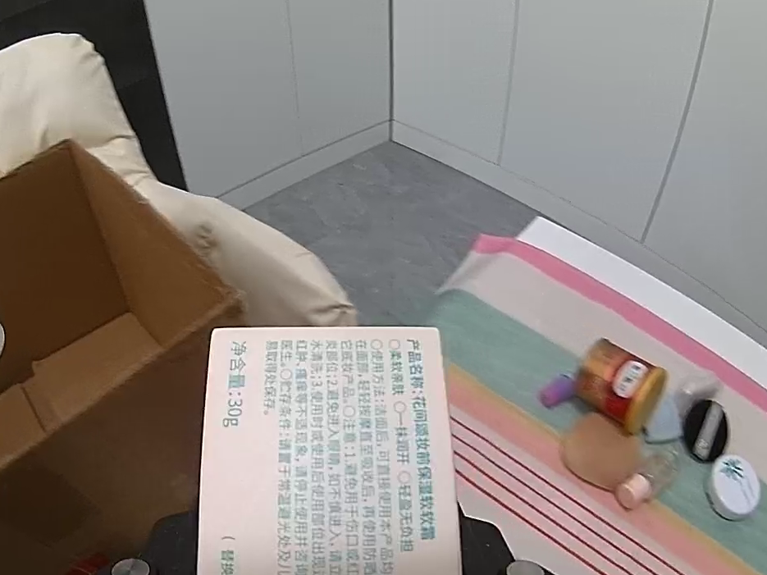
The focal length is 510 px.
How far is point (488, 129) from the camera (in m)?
1.26
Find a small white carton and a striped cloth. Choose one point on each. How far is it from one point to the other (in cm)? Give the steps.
Small white carton: pixel (329, 516), depth ≈ 7.8 cm
Striped cloth: pixel (521, 294), depth ≈ 46.6 cm
Offset across the image ≈ 21.0 cm
Depth offset = 46.6 − 7.8 = 38.8 cm
Distance = √(offset across the image² + depth offset²) = √(21.0² + 38.8²) = 44.1 cm
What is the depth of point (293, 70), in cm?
119.5
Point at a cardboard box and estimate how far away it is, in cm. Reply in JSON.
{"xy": [74, 445], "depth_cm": 21.2}
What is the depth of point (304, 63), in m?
1.20
